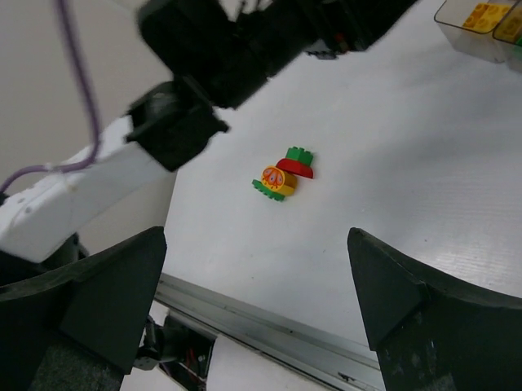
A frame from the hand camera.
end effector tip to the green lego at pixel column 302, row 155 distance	38.8 cm.
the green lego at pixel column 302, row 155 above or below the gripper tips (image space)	Above.
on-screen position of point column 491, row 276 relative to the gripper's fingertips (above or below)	Below.
